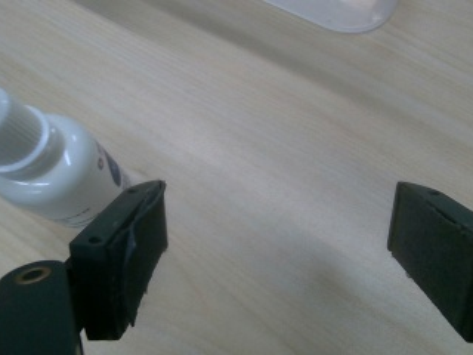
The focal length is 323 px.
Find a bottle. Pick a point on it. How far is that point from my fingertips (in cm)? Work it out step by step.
Where the fingertips would meet: at (273, 196), depth ~ 11.2 cm
Bottle: at (38, 166), depth ~ 8.5 cm
Ahead = object depth - fingertip depth = 8.5 - 11.2 = -2.7 cm
Right of the fingertips ~ -6.4 cm
Down from the fingertips ~ -0.9 cm
Total distance = sqrt(ahead**2 + right**2 + down**2) = sqrt((-2.7)**2 + (-6.4)**2 + (-0.9)**2) = 7.0 cm
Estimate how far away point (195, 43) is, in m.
0.174
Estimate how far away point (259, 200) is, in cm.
14.3
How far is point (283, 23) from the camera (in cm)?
18.0
